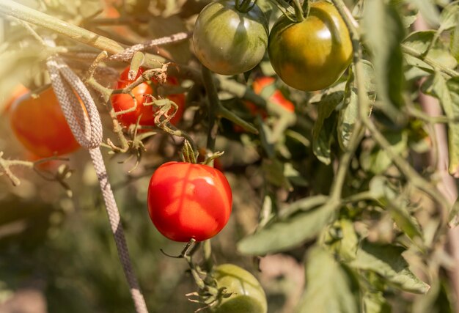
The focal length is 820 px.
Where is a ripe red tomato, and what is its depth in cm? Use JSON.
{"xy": [188, 201], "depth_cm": 66.1}
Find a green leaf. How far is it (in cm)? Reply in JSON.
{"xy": [287, 232], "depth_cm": 53.0}
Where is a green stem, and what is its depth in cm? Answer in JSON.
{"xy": [408, 169], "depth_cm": 51.7}
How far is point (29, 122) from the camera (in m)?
0.84
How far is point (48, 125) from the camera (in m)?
0.84
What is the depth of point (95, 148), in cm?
69.6
